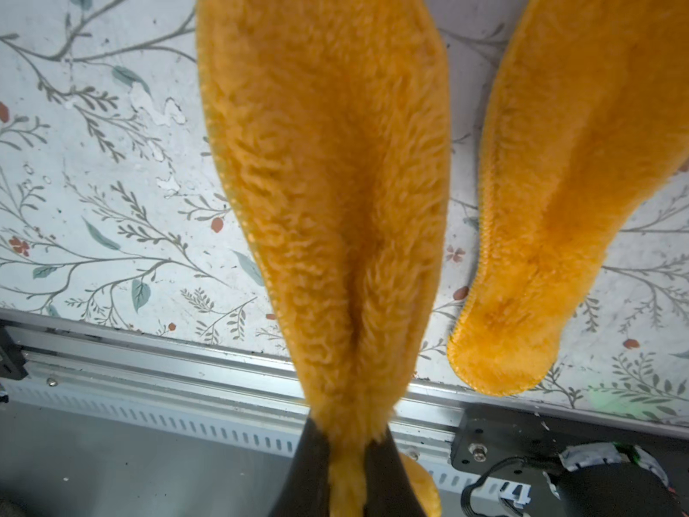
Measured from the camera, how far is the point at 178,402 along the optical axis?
0.907 ft

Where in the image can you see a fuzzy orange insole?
(326,201)

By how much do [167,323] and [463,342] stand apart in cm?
22.0

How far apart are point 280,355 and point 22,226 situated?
204 millimetres

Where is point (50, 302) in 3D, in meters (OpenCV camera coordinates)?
(-0.246, 0.034, 0.243)

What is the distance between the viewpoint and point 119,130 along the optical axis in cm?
16.1

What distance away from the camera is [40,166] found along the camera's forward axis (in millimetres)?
181

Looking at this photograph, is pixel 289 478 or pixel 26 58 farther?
pixel 26 58

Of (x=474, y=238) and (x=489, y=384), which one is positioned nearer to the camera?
(x=474, y=238)

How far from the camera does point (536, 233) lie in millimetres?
135

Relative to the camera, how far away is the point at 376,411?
0.076 m

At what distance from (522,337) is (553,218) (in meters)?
0.061

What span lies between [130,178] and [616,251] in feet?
0.900

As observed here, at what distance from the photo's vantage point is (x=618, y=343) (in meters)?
0.174

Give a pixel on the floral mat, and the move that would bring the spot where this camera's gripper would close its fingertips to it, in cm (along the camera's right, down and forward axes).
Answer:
[70, 201], offset (-18.2, -8.4, 9.4)

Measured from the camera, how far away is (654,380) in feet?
0.598

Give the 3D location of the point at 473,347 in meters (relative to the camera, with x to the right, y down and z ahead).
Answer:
(0.077, 0.049, 0.173)

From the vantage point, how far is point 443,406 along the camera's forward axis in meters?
0.225
